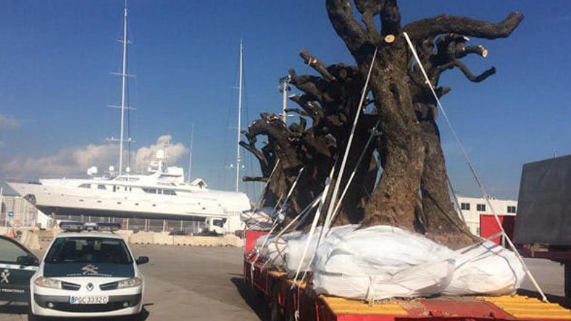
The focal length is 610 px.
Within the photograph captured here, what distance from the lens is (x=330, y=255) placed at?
255 inches

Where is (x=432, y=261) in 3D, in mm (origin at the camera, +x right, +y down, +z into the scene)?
(1501, 1030, 6244)

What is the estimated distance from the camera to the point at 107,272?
10187 mm

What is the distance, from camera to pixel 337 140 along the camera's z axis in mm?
12727

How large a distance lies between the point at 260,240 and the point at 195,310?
7.88ft

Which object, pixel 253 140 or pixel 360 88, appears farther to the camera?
pixel 253 140

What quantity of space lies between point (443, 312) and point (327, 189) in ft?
14.2

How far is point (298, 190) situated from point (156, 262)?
486 inches

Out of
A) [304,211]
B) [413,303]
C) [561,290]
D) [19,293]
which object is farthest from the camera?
[561,290]

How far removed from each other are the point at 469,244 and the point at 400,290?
8.11 ft

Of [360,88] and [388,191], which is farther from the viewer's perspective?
[360,88]

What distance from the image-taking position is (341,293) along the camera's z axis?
6211 mm

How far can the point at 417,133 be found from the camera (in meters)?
8.45

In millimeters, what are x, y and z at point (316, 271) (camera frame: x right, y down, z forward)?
(338, 1215, 6679)

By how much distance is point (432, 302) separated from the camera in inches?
246

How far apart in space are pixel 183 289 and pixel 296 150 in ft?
16.7

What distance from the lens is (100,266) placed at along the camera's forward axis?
10426mm

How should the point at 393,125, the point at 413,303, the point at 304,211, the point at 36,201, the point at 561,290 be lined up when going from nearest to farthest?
the point at 413,303 → the point at 393,125 → the point at 304,211 → the point at 561,290 → the point at 36,201

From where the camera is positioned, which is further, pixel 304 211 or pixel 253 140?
pixel 253 140

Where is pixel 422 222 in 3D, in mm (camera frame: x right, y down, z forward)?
(2147, 974, 9536)

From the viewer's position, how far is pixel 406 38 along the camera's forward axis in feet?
26.3

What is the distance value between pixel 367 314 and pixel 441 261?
3.78 ft

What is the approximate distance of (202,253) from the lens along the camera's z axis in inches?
1462
